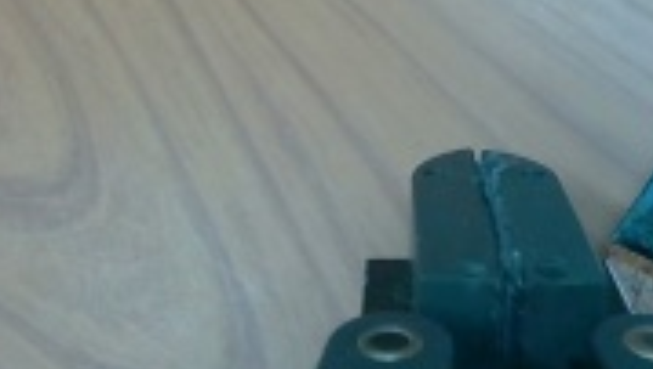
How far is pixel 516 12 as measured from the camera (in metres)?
0.121

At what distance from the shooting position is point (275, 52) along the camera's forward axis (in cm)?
13.4

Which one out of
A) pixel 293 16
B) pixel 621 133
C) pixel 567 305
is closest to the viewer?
pixel 567 305

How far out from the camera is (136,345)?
12.8 cm

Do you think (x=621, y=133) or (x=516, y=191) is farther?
(x=621, y=133)

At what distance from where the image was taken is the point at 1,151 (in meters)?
0.148

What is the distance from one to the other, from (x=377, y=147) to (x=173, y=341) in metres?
0.043

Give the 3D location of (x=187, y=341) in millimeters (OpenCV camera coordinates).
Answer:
(-21, 24, 125)

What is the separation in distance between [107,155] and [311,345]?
0.165 ft

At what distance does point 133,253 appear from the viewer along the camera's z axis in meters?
0.132

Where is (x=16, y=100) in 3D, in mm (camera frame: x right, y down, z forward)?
(-56, -15, 150)

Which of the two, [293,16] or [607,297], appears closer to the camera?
[607,297]

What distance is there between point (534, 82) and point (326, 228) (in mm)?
39

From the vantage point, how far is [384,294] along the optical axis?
86 millimetres

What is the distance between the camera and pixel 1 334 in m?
0.137

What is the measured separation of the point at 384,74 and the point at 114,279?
2.14 inches

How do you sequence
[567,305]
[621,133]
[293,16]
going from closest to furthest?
[567,305], [621,133], [293,16]

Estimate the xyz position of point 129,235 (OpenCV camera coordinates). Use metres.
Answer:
(-0.032, 0.008, 0.134)

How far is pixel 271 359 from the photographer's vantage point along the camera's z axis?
0.119m

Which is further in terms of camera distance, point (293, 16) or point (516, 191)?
point (293, 16)

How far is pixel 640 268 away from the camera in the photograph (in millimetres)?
90

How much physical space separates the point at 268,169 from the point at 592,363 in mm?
71

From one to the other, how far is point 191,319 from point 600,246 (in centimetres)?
6.4
